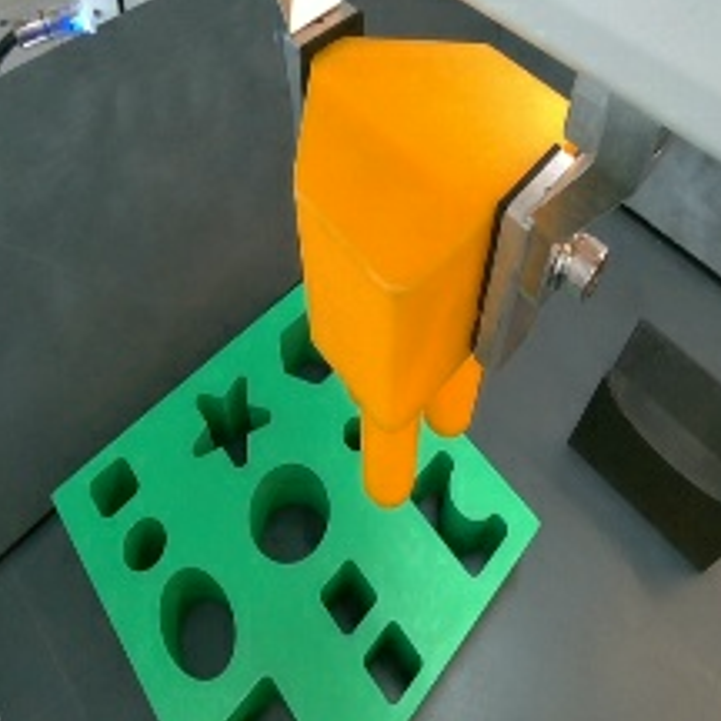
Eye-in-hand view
1. Is point (x=649, y=235) or the green board at (x=185, y=565) the nearer one?
The green board at (x=185, y=565).
2. What's the distance between point (x=705, y=605) and the green board at (x=185, y=565)? No need to be exact. Spell it out.
Thirty-seven centimetres.
3. How much farther into the scene does point (x=265, y=492) lie than point (x=322, y=185)? No need to be exact. Spell it out.
Twenty-five centimetres.
4. Is point (x=412, y=81) less than 24 centimetres away from where the picture was taken? (Y/N)
Y.
